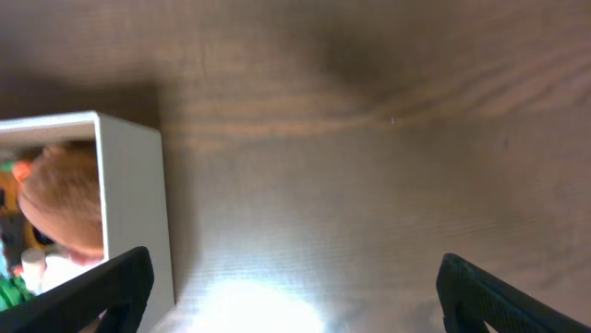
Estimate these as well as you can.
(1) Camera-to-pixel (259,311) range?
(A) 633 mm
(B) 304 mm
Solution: (B)
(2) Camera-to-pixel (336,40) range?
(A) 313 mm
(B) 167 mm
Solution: (A)
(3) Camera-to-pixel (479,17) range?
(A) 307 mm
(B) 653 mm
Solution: (A)
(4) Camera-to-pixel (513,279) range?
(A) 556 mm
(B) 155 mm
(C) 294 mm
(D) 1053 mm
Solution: (C)
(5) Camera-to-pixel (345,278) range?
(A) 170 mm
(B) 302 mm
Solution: (B)
